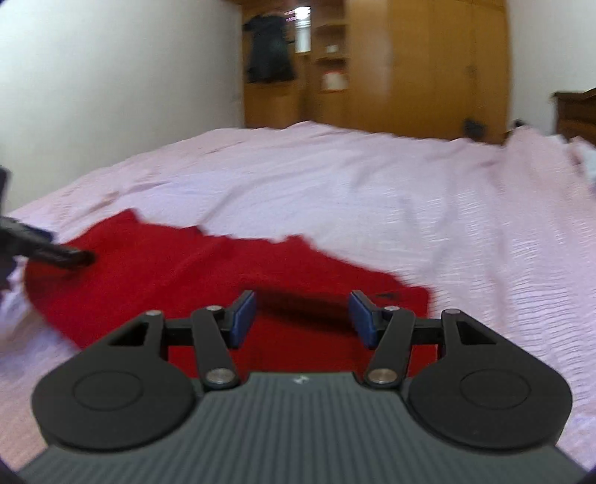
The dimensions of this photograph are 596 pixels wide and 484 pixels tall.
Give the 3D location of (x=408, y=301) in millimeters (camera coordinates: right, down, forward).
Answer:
(94, 60, 220)

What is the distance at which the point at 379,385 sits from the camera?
0.054 metres

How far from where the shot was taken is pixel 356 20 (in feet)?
6.351

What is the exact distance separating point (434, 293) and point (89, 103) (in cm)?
208.5

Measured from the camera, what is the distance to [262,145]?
0.956m

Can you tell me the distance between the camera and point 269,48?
2.344 meters

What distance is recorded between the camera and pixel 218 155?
2.720 ft

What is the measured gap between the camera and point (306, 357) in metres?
0.169

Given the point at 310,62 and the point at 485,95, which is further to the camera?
the point at 310,62

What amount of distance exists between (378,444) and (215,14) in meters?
3.306

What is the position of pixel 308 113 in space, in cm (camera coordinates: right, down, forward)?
(9.7, -124.6, 276.7)

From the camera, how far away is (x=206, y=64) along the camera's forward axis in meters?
2.325

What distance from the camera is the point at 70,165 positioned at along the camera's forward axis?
51.15 inches

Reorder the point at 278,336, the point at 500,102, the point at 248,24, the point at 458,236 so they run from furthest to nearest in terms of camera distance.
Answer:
the point at 248,24 → the point at 500,102 → the point at 458,236 → the point at 278,336

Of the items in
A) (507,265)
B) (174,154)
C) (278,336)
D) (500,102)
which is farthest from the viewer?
(500,102)

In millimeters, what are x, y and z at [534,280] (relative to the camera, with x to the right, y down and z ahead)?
(275, 57, 233)

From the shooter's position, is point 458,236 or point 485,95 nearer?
point 458,236

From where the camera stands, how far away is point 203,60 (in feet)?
7.417

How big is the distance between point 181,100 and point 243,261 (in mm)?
2428

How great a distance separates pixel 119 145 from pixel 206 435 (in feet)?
7.132

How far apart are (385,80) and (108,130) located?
2.273 m

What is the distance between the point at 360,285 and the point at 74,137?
1.938 meters

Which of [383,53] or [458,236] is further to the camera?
[383,53]
